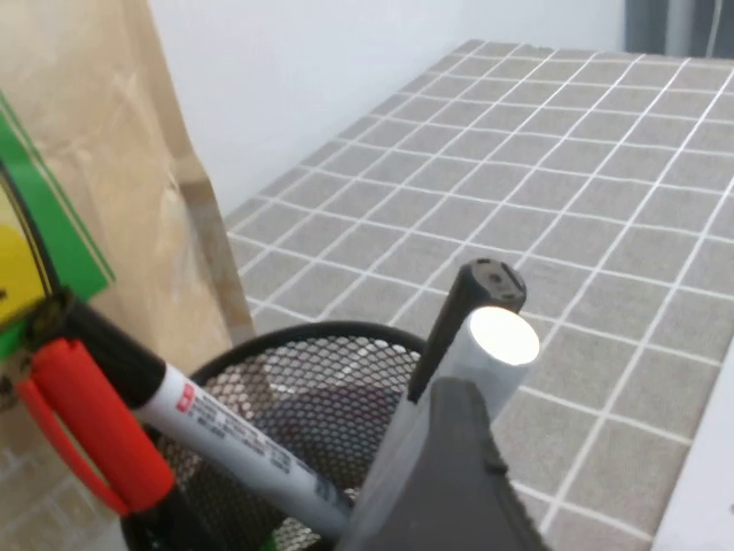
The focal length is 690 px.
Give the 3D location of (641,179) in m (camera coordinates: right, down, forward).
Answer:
(0.174, -0.065, 0.432)

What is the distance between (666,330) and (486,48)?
0.420m

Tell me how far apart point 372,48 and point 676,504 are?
439 millimetres

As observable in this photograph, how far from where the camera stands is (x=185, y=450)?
189 mm

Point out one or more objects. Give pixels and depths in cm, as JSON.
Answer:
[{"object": "red-capped marker", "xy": [112, 433], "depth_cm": 14.7}]

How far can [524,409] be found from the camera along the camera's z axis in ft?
0.980

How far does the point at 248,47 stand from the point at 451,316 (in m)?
0.382

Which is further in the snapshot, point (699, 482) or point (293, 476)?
point (699, 482)

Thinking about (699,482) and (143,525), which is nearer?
(143,525)

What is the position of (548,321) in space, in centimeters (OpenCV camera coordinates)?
(9.2, 1.8, 34.1)

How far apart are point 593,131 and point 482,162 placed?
0.083m

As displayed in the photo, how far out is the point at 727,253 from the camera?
1.176 ft

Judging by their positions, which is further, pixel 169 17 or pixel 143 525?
pixel 169 17

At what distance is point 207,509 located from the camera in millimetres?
201

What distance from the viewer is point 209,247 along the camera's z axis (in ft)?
0.758

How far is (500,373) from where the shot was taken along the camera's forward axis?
0.408 ft

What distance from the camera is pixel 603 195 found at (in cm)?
42.5

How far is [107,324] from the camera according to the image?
0.161m
